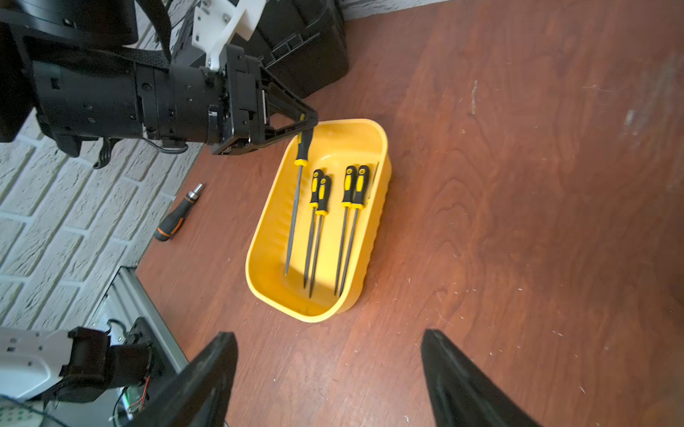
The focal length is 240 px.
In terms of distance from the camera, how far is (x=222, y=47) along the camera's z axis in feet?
0.70

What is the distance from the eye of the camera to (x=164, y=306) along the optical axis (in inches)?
19.56

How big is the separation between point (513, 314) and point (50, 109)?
39.1 centimetres

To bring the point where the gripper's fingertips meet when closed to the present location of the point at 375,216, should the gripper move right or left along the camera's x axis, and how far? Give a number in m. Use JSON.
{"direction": "right", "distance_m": 0.053}

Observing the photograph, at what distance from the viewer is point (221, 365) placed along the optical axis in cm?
8.3

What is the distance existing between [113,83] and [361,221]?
0.27 metres

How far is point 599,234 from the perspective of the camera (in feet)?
0.70

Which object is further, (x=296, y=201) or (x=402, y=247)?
(x=296, y=201)

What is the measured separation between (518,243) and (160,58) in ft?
1.15

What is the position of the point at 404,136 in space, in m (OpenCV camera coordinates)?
(0.106, -0.099, 0.348)

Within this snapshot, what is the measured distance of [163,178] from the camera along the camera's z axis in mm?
662

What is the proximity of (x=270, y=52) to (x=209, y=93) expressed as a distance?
0.864ft

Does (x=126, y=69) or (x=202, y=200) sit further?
(x=202, y=200)

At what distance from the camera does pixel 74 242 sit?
56.5 centimetres

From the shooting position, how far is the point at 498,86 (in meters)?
0.30

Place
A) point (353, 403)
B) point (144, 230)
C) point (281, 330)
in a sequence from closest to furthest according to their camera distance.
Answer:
point (353, 403) < point (281, 330) < point (144, 230)

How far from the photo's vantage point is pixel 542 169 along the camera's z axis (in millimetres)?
252

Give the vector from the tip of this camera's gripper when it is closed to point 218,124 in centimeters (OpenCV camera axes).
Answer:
(-9.8, -11.9, 11.3)

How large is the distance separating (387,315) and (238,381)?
24.2 cm

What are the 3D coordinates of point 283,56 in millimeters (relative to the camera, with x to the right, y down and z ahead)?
(-81, -244, 411)

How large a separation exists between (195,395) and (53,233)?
29.31 inches

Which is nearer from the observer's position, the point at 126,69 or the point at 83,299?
the point at 126,69

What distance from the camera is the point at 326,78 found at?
0.46 m

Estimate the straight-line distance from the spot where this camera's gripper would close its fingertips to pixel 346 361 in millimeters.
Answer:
222

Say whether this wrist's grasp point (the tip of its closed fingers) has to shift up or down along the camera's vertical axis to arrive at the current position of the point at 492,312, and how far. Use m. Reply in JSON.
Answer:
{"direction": "down", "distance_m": 0.043}

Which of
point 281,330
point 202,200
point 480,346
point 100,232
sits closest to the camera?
point 480,346

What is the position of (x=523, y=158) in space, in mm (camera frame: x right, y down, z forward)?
(213, -53, 264)
